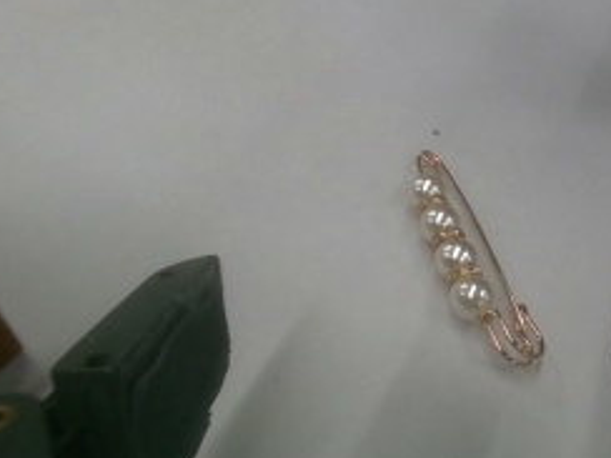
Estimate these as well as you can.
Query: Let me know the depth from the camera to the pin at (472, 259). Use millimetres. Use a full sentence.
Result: The camera sees the pin at (472, 259) at a depth of 148 mm.
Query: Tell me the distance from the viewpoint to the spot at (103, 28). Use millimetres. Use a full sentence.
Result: Relative to the camera, the spot at (103, 28) sits at a depth of 213 mm.
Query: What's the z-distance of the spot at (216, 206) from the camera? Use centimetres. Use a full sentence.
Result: From the lens, the spot at (216, 206) is about 15.9 cm away.
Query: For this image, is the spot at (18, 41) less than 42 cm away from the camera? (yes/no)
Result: Yes.
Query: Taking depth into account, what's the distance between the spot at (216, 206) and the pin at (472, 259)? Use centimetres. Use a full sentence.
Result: The actual distance between the spot at (216, 206) and the pin at (472, 259) is close to 7.4 cm.
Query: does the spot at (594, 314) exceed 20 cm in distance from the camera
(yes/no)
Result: No.
